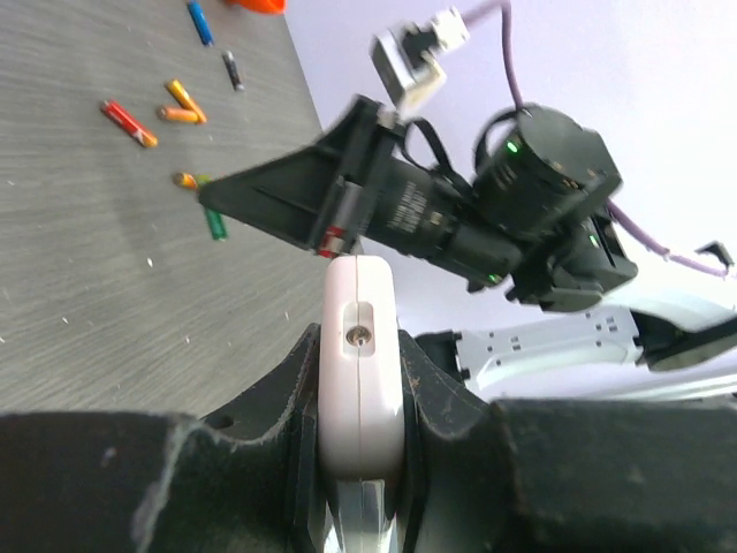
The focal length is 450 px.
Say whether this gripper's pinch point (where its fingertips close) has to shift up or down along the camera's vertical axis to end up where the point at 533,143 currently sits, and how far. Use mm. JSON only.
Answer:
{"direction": "up", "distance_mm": 87}

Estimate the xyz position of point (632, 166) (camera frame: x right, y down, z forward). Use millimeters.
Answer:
(430, -183, 730)

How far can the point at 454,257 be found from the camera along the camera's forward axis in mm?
292

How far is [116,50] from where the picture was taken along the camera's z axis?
34.5cm

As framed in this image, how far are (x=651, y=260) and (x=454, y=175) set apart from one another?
0.598 ft

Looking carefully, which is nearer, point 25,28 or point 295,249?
point 25,28

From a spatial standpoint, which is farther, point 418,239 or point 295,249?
point 295,249

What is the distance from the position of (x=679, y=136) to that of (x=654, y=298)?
479 mm

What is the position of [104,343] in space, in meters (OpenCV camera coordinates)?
(-0.158, 0.039, 0.266)

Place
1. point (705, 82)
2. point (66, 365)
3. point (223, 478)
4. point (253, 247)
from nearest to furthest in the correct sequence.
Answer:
point (223, 478) < point (66, 365) < point (253, 247) < point (705, 82)

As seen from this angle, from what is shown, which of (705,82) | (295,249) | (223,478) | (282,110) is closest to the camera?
(223,478)

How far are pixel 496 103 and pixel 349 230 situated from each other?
594 millimetres

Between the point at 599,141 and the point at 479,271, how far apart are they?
10.3cm

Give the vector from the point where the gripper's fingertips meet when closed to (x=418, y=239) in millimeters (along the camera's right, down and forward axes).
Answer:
(34, -43, 138)

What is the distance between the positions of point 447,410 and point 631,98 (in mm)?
809

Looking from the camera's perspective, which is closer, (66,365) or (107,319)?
(66,365)

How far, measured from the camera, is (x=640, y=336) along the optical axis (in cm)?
47.8

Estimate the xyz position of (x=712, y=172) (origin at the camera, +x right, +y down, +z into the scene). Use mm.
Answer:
(543, -169, 708)

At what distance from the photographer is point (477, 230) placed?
287 mm

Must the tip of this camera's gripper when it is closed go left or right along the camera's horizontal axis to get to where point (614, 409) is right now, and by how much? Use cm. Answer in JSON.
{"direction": "right", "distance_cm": 2.2}

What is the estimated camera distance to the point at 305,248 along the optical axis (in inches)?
11.14

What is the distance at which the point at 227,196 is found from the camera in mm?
280

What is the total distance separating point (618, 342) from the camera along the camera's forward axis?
0.483 meters

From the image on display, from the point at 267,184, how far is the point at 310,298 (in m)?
0.285

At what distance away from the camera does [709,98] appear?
68.6cm

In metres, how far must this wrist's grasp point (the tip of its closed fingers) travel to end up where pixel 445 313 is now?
0.739

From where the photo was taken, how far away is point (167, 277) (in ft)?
1.086
